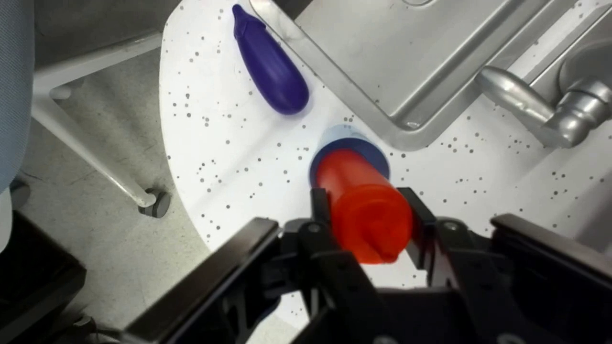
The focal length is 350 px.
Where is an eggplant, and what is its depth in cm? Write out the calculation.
Position in the image: (273, 69)
Edges: (234, 18), (300, 111)
Size in the image = sqrt((300 - 234)**2 + (111 - 18)**2) = 114 px
Actual size ~ 7.9 cm
Distance from the camera = focal length * actual size / size in the image = 350 * 7.9 / 114 = 24.3 cm
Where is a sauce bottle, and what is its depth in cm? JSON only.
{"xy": [366, 205], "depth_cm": 13.9}
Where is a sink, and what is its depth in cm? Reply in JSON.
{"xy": [406, 57], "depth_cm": 31.6}
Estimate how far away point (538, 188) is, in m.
0.27
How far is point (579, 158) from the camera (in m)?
0.27
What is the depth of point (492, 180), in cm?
27.0
